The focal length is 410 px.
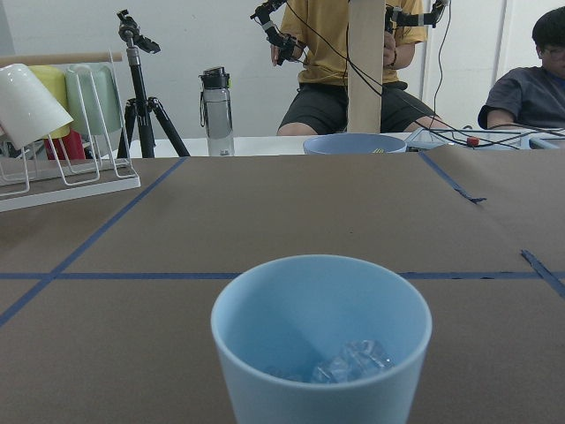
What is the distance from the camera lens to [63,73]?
0.534m

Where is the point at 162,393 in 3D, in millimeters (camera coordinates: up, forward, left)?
(-98, 225, 66)

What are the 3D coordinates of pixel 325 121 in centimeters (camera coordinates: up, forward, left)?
(34.2, 151.2, -15.6)

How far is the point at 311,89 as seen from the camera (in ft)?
5.407

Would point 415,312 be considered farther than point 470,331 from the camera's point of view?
No

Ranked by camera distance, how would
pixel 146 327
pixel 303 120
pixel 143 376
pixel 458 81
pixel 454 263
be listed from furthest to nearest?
pixel 458 81 > pixel 303 120 > pixel 454 263 > pixel 146 327 > pixel 143 376

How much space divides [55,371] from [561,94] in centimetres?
189.1

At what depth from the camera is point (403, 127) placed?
1440mm

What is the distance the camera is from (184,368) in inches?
9.55

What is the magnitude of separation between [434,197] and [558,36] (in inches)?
61.44

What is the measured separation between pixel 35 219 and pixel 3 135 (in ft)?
0.364

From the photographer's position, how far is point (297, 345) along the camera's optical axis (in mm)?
189

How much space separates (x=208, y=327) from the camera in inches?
10.93

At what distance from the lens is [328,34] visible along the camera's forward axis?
5.383 feet

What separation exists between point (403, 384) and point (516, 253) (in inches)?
11.35

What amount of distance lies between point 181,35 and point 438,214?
2.293 meters

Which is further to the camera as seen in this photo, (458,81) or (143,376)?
(458,81)

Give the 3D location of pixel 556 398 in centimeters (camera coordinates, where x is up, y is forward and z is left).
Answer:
(-9.6, 21.1, -14.2)

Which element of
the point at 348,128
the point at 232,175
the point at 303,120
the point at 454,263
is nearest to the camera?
the point at 454,263

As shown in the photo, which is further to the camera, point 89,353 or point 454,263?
point 454,263

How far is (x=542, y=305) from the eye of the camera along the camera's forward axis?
0.285 m

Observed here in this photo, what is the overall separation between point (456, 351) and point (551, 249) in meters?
0.181

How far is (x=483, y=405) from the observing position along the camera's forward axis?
20.9 cm
